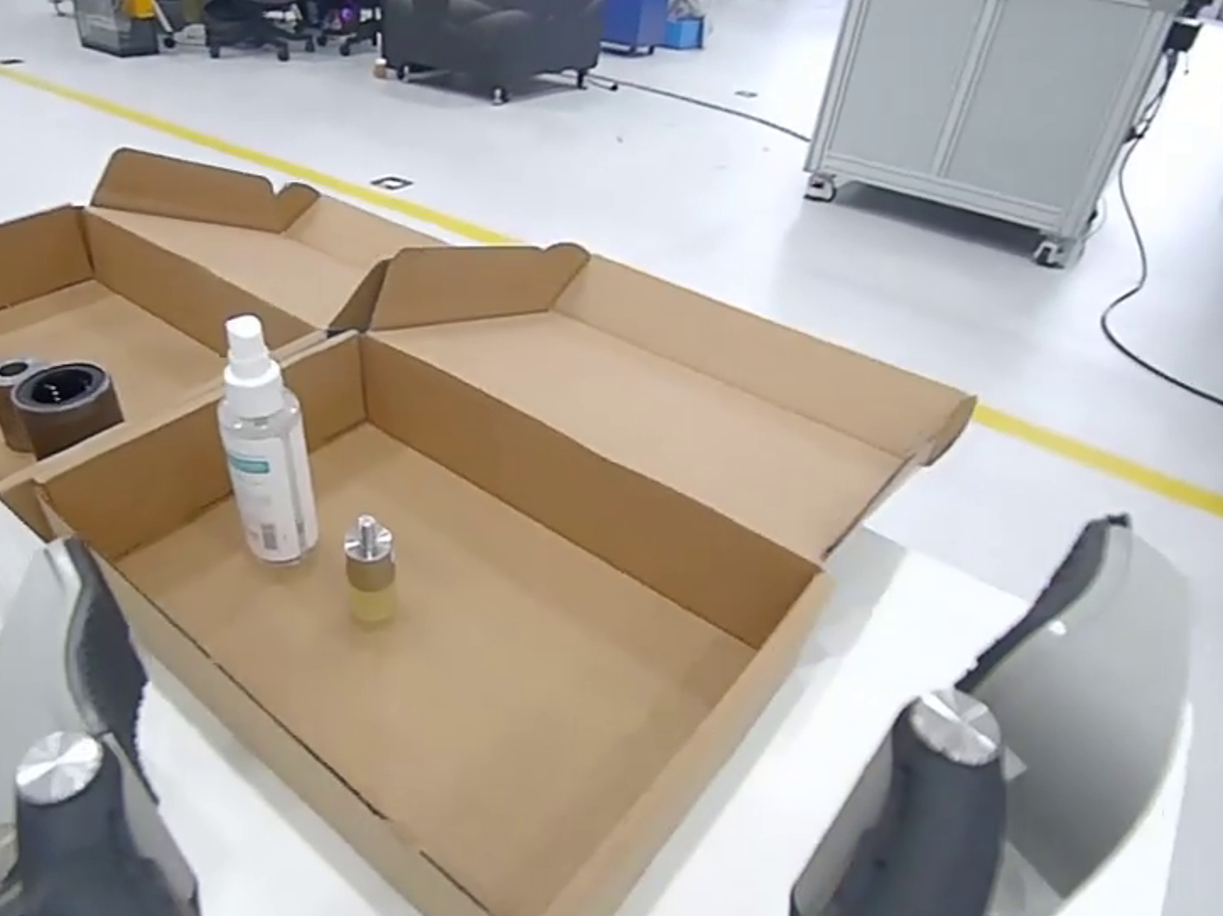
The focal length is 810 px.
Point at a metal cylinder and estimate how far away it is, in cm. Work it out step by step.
Position in the image: (64, 405)
Edges: (24, 422), (110, 379)
Apparent size = sqrt((110 - 24)^2 + (422 - 379)^2) = 96 px
Actual size: about 4.9 cm
Depth = focal length * actual size / apparent size = 810 * 4.9 / 96 = 41.3 cm
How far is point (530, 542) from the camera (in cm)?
47.1
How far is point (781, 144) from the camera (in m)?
3.18
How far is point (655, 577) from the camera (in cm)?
44.1
